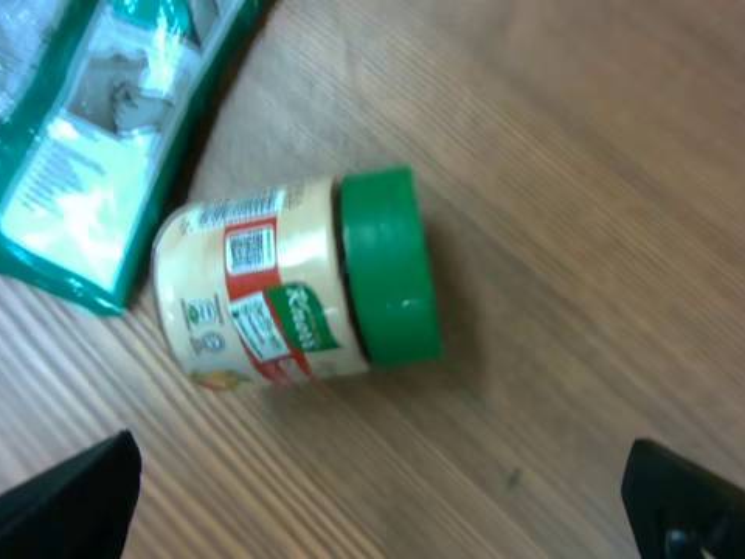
Prompt: How far left or right, up or down, and forward or back must the fingertips move to reach the mint-green sachet at pixel x=53, y=95, in inches?
Response: left by 5.7 inches / up by 2.1 inches / forward by 6.3 inches

Prompt: How far are the pincers' tips from the jar at pixel x=295, y=294, in inches?
Response: roughly 2.6 inches

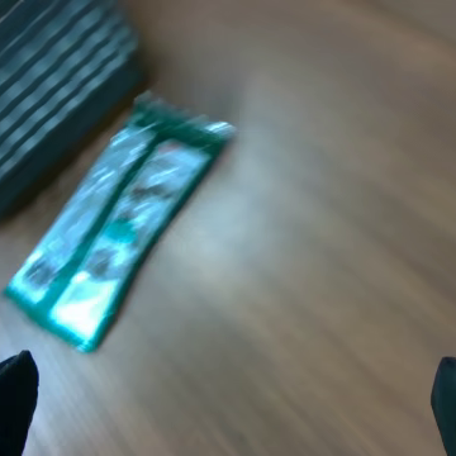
Prompt: How far are the pincers' tips from the mint-green sachet at pixel x=69, y=285, in inches?
Response: roughly 15.8 inches

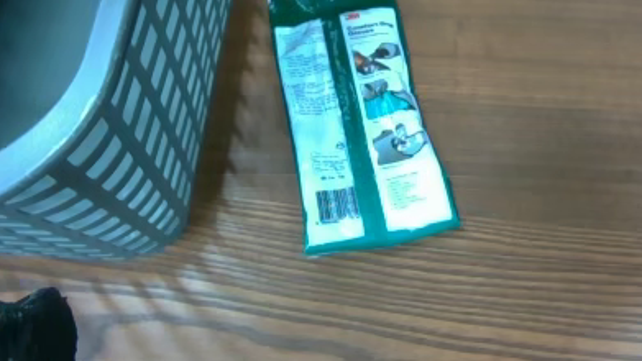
Prompt: How far are the pincers' tips from the white barcode label at pixel x=335, y=201, in inches?
Response: roughly 14.9 inches

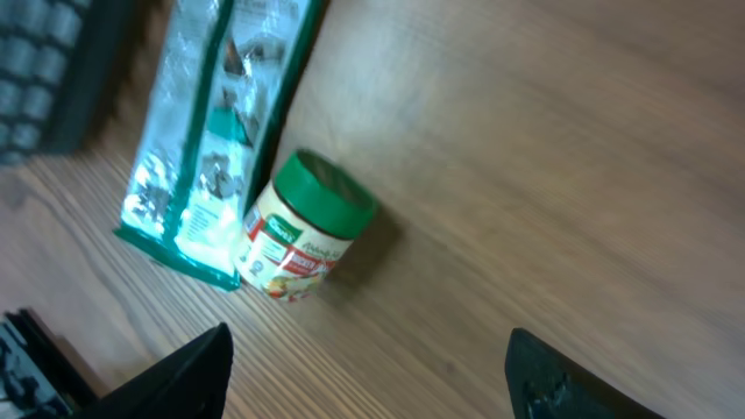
Prompt: How far are the pincers' tips from the packet at pixel x=236, y=48, in inches?
Response: roughly 10.6 inches

